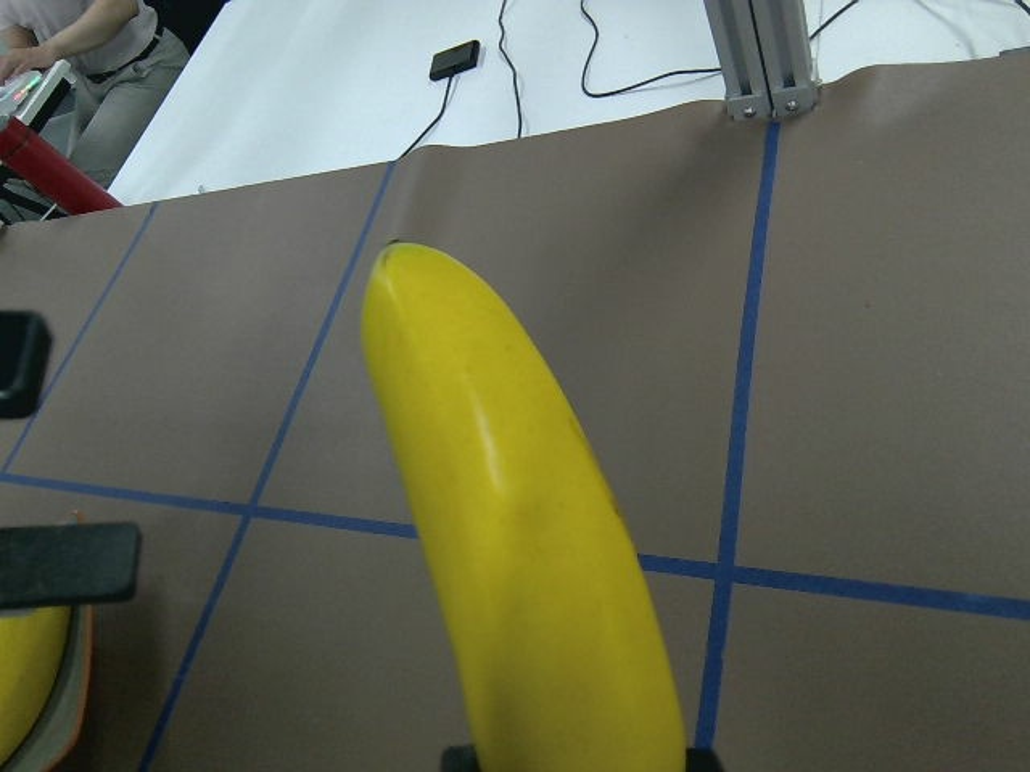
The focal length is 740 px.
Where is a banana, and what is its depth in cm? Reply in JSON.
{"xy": [531, 555], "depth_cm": 14.0}
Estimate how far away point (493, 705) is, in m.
0.139
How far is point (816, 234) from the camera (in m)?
0.528
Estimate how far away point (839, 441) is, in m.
0.448
